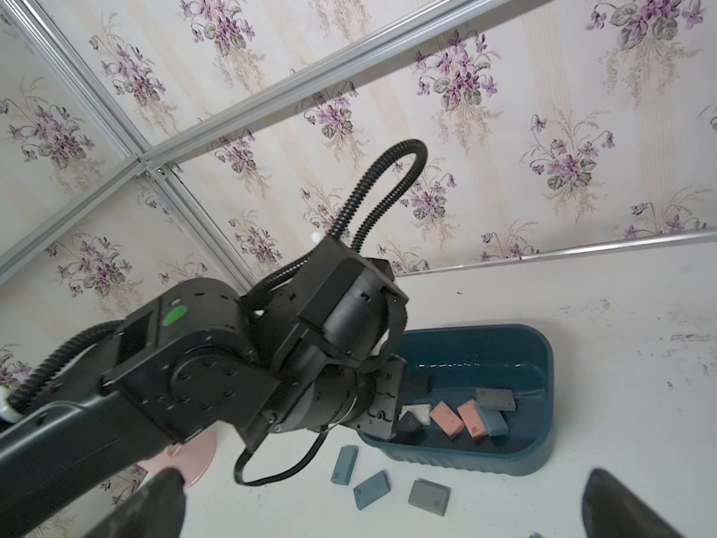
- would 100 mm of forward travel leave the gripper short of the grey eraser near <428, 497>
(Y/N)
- Y.
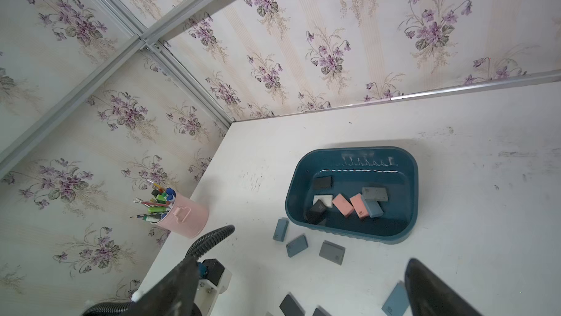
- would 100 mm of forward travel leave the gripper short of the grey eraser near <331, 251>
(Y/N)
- Y.
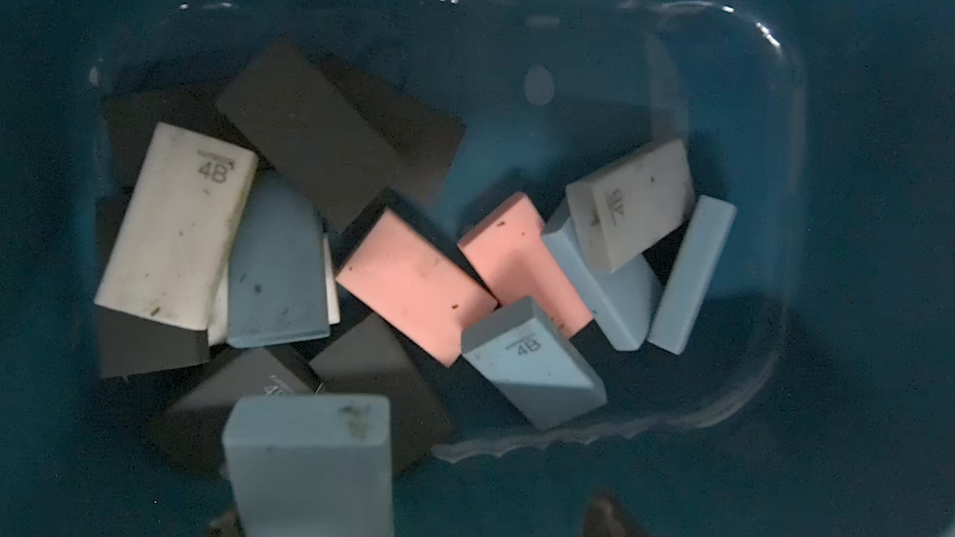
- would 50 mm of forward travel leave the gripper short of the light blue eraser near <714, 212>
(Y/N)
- Y.
